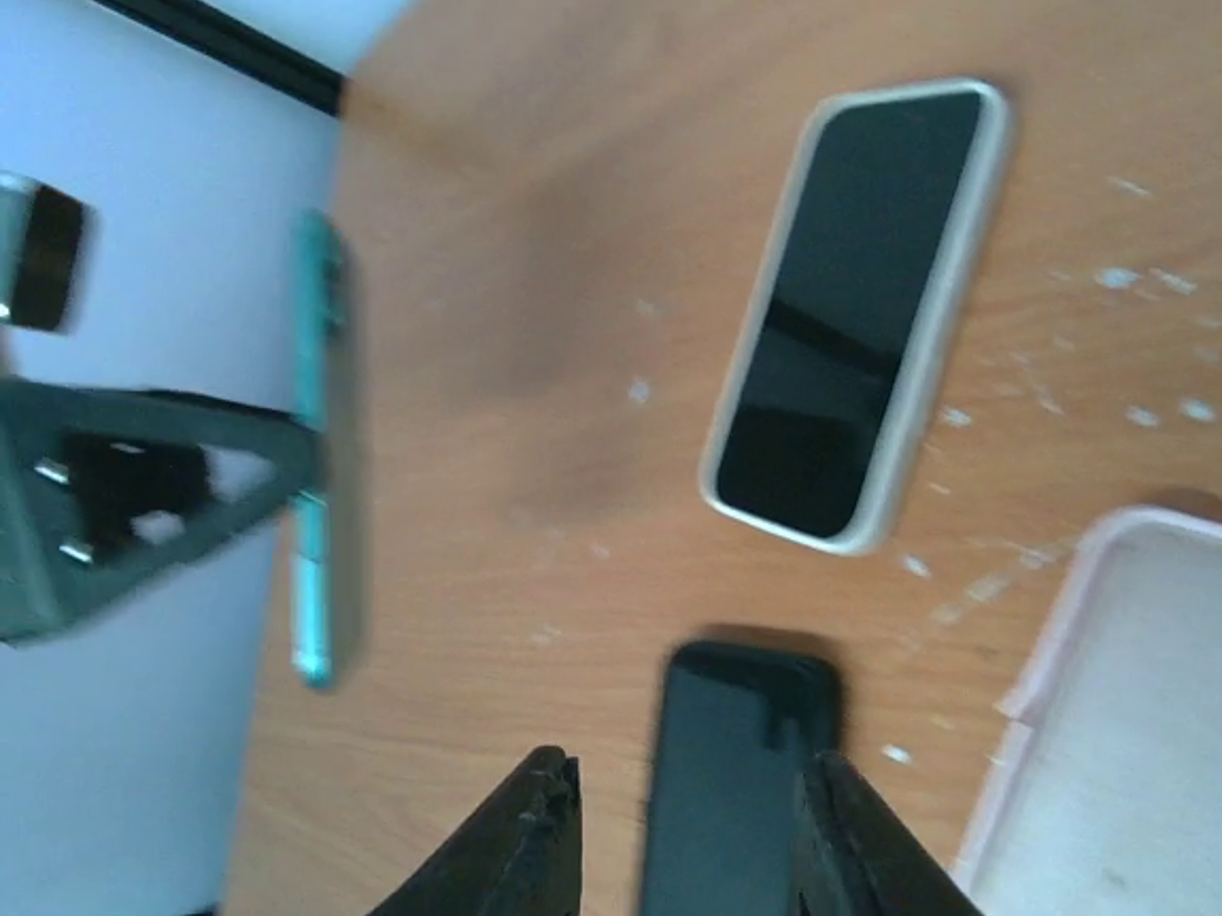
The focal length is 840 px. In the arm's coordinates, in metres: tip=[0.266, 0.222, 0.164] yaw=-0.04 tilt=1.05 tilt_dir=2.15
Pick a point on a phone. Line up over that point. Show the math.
Phone: pixel (829, 396)
Where the gripper would land: (1151, 761)
Gap right in the image ≈ -0.074 m
Gap up in the image ≈ 0.113 m
Image right, in the arm's axes = (cos(yaw), sin(yaw)) = (cos(-0.04), sin(-0.04)) = (0.999, -0.040)
Image up, in the arm's axes = (-sin(yaw), cos(yaw)) = (0.040, 0.999)
Move = gap right · image right + gap up · image up = -0.074 · (0.999, -0.040) + 0.113 · (0.040, 0.999) = (-0.069, 0.116) m
New position = tip + move = (0.266, 0.222) + (-0.069, 0.116) = (0.197, 0.338) m
Distance to move = √((-0.069)² + 0.116²) = 0.135 m
Lined up before the move (within 0.02 m)? 0.135 ≥ 0.02, so no
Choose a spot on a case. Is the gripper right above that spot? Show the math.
Case: pixel (1163, 840)
Where the gripper would land: (1151, 761)
Gap right in the image ≈ 0.000 m
Gap up in the image ≈ -0.017 m
Image right, in the arm's axes = (cos(yaw), sin(yaw)) = (cos(-0.04), sin(-0.04)) = (0.999, -0.040)
Image up, in the arm's axes = (-sin(yaw), cos(yaw)) = (0.040, 0.999)
Move = gap right · image right + gap up · image up = 0.000 · (0.999, -0.040) + (-0.017) · (0.040, 0.999) = (-0.001, -0.017) m
New position = tip + move = (0.266, 0.222) + (-0.001, -0.017) = (0.265, 0.205) m
Distance to move = √((-0.001)² + (-0.017)²) = 0.017 m
Lined up (within 0.02 m)? 0.017 < 0.02, so yes
